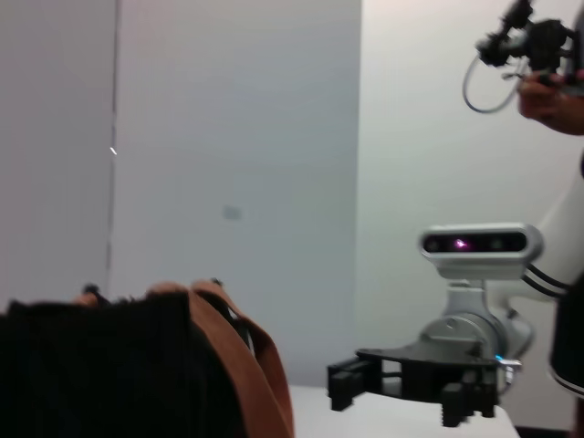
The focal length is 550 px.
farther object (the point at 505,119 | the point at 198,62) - The point at 505,119
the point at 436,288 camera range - 2.3 m
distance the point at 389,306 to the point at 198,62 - 1.6 m
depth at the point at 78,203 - 0.8 m
